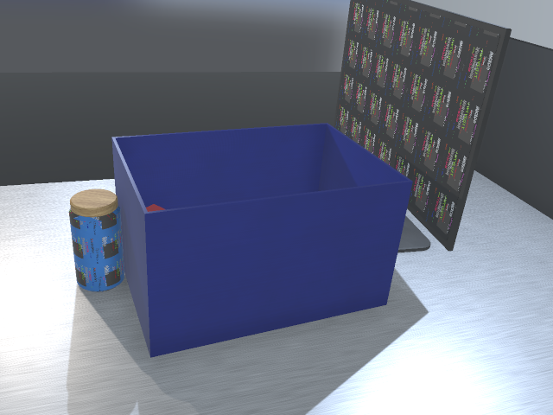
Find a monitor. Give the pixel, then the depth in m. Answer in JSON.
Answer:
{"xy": [421, 102], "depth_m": 0.885}

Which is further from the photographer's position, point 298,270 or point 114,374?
point 298,270

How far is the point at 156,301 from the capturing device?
68.5 centimetres

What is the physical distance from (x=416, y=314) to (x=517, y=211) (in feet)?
1.688

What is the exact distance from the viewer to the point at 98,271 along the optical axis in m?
0.816

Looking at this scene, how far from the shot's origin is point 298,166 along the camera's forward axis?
0.989 m

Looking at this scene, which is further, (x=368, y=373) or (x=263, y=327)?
(x=263, y=327)

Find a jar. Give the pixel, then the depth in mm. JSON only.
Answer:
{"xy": [97, 239], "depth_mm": 791}

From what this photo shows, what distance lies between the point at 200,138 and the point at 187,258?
0.277 meters

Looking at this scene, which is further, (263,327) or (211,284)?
(263,327)

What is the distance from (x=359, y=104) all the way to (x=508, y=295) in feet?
1.572

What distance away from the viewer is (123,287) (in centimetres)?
85.5

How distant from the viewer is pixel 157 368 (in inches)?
27.78

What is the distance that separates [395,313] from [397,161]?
0.932 ft

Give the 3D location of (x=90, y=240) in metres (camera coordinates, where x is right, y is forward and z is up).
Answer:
(-0.274, 0.790, -0.049)

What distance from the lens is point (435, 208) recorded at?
0.859 metres

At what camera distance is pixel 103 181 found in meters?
1.189

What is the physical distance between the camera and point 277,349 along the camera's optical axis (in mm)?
755

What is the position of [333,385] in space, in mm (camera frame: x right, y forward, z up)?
(74, 704, -233)
